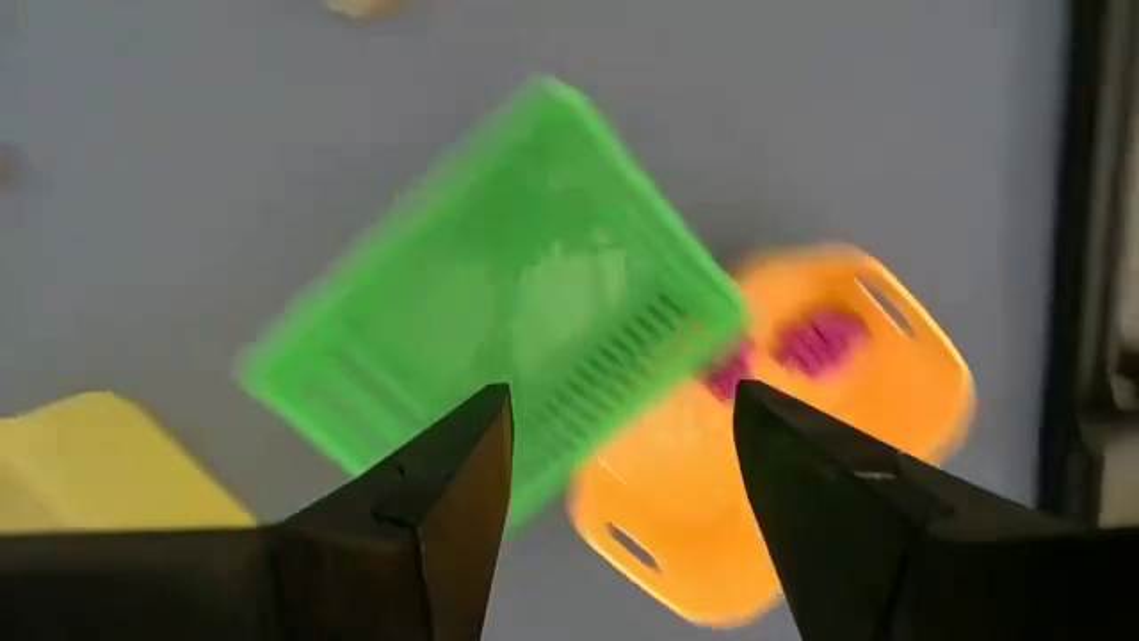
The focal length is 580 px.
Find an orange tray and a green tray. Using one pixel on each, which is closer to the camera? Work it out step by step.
Orange tray: pixel (662, 517), depth ≈ 29.0 cm
Green tray: pixel (531, 278), depth ≈ 25.8 cm
Depths: 25.8 < 29.0
Answer: green tray
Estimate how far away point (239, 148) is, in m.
0.23
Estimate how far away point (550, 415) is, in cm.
25.4
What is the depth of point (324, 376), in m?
0.23
